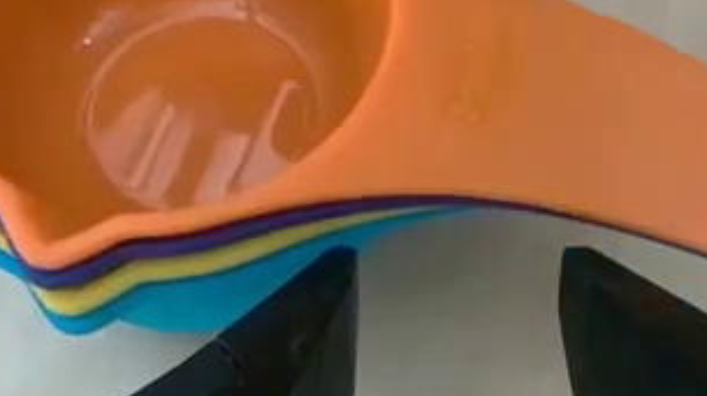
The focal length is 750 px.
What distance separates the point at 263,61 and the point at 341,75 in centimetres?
1.7

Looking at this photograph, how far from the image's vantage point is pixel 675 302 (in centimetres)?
8.6

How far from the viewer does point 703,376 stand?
0.067 metres

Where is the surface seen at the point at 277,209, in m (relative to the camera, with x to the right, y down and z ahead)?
(-0.010, 0.001, 0.099)

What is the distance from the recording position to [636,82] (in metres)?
0.112

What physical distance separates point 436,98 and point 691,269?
8.8cm

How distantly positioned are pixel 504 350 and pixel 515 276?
0.016 m

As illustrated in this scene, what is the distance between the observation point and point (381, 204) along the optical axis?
103 millimetres

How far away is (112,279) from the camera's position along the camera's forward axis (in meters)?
0.100

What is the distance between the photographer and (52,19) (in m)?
0.128

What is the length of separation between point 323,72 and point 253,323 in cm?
6.6

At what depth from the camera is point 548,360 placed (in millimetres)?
151

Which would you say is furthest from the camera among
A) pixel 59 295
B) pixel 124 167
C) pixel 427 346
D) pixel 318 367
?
pixel 427 346

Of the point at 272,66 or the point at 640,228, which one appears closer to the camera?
the point at 640,228

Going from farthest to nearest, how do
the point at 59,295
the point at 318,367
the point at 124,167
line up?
1. the point at 124,167
2. the point at 59,295
3. the point at 318,367

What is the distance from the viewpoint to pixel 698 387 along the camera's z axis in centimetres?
6.7

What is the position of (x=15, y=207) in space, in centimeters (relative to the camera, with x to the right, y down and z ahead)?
(-4.5, 0.1, 10.1)

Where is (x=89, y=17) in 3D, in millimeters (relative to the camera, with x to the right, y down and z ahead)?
(-47, -32, 133)

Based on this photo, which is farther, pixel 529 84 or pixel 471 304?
pixel 471 304

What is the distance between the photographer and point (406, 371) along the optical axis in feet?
0.492

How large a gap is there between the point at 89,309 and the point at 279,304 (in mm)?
33
